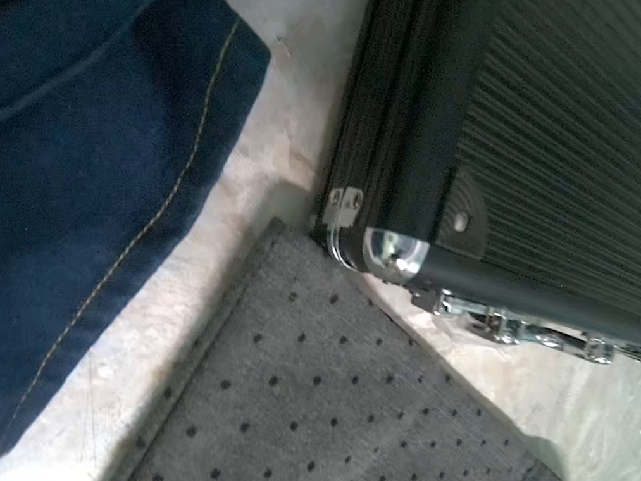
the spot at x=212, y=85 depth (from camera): 14 centimeters
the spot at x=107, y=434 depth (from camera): 16 centimeters
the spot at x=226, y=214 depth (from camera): 18 centimeters
